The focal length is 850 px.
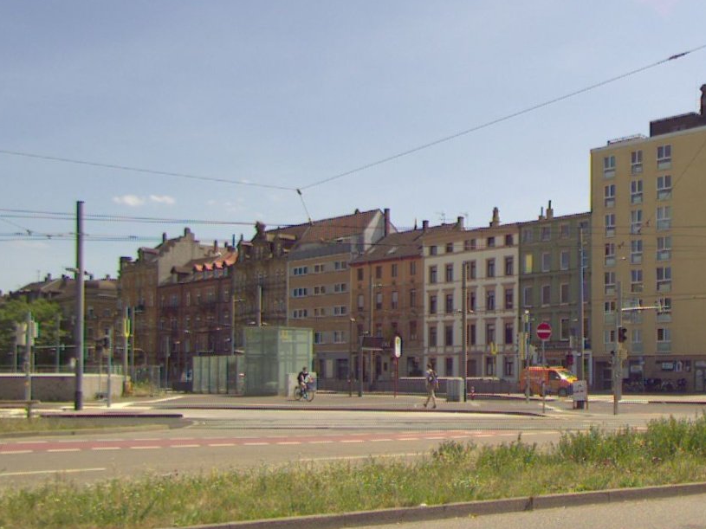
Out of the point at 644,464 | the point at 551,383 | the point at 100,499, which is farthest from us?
the point at 551,383

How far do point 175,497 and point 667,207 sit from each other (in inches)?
2903

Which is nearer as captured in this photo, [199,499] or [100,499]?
[100,499]

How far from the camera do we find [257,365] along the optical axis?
55.4 m

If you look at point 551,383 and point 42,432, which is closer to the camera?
point 42,432

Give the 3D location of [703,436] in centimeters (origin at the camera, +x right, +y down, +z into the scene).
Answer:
(539, 253, 1234)

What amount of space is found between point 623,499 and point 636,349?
2503 inches

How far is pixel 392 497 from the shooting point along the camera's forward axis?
7.96 metres

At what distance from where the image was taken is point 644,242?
3016 inches

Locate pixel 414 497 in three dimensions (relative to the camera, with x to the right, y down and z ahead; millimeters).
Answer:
(575, 2098, 7852)

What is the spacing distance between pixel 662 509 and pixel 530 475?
6.64 feet

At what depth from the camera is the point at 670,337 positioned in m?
73.7

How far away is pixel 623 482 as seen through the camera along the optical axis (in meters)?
9.00

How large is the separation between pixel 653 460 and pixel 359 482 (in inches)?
180

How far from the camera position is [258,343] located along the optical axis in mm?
55608

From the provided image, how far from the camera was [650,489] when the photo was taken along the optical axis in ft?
29.1

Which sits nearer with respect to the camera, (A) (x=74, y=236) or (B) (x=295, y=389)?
(A) (x=74, y=236)

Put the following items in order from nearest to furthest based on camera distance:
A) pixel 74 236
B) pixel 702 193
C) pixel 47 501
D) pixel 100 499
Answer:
pixel 100 499, pixel 47 501, pixel 74 236, pixel 702 193

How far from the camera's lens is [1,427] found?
18.6 metres

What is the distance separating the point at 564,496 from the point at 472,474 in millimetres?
1649

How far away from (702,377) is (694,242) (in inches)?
454

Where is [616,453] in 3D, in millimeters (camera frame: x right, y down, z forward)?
(3612, 2475, 11189)

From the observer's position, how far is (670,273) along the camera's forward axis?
74.2 m
